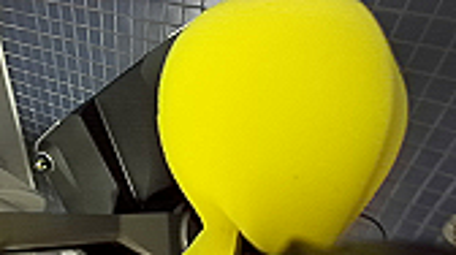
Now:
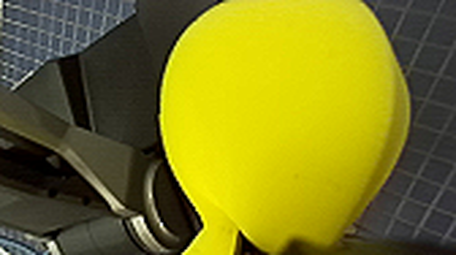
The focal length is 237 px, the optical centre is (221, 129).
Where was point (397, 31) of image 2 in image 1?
[395, 31]
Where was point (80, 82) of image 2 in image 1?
[101, 126]
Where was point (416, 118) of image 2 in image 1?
[410, 114]
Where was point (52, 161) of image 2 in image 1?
[112, 238]
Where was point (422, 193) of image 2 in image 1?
[412, 177]
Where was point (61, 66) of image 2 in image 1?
[82, 117]
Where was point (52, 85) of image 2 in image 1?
[79, 134]
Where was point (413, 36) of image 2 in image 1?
[411, 38]
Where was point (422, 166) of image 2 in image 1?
[413, 155]
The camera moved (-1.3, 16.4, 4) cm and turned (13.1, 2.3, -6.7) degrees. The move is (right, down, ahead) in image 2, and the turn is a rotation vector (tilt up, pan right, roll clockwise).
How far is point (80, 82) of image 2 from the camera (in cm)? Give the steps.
In image 1: (101, 126)
Lens distortion: small
With the camera's turn undone = (101, 126) rotated by (-13.1, -2.3, 6.7) degrees = (85, 166)
Parallax in y = 166 - 82 = 84 px
Pixels from centre = 166 - 129 = 37 px
Depth = (focal length · move down - pixels from centre · move ahead) / parallax = (237 · 16.4 - 37 · 4) / 84 = (3886.8 - 148) / 84 = 3738.8 / 84 = 44.5 cm
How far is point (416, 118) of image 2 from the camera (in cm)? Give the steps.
In image 1: (410, 114)
Lens distortion: small
With the camera's turn undone = (410, 114) rotated by (-13.1, -2.3, 6.7) degrees = (396, 190)
Parallax in y = 190 - 118 = 72 px
Pixels from centre = 190 - 129 = 61 px
Depth = (focal length · move down - pixels from centre · move ahead) / parallax = (237 · 16.4 - 61 · 4) / 72 = (3886.8 - 244) / 72 = 3642.8 / 72 = 50.6 cm
